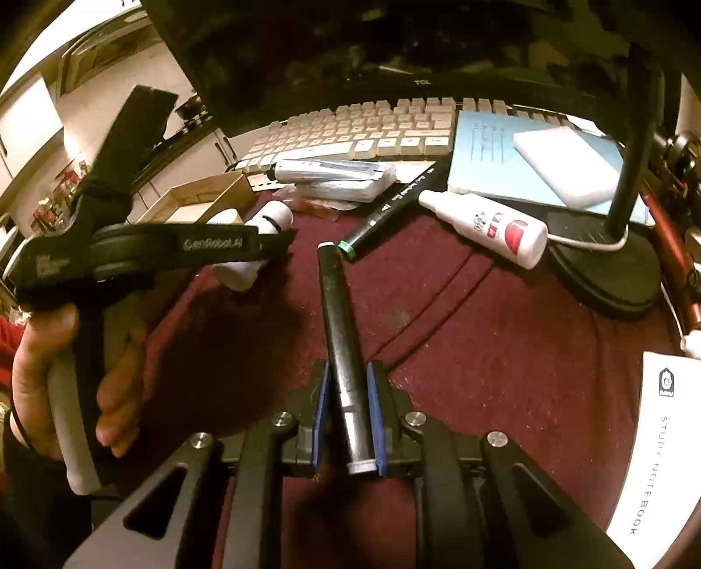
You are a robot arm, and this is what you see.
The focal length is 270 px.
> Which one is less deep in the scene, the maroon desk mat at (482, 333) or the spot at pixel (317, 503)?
spot at pixel (317, 503)
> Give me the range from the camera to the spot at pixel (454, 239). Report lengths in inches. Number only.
6.7
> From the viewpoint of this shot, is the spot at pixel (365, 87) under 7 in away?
no
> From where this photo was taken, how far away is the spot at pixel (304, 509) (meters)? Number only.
0.095
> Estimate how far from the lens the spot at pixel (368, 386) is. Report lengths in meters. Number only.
0.106
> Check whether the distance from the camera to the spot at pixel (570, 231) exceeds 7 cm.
yes
